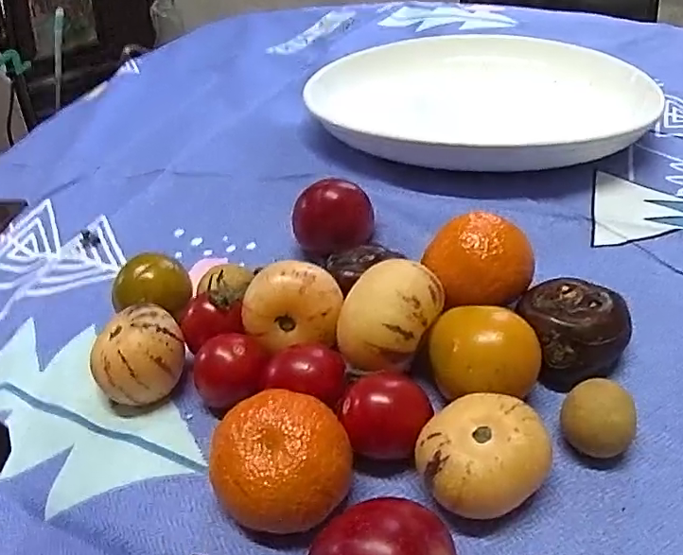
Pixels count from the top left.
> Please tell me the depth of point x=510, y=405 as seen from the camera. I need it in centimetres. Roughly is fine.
17 cm
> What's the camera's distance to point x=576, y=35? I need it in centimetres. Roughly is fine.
58 cm
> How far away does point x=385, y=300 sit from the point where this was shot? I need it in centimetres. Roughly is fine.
20 cm
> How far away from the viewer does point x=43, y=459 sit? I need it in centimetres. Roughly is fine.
21 cm
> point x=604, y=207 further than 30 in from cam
no
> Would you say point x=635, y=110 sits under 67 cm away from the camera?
yes
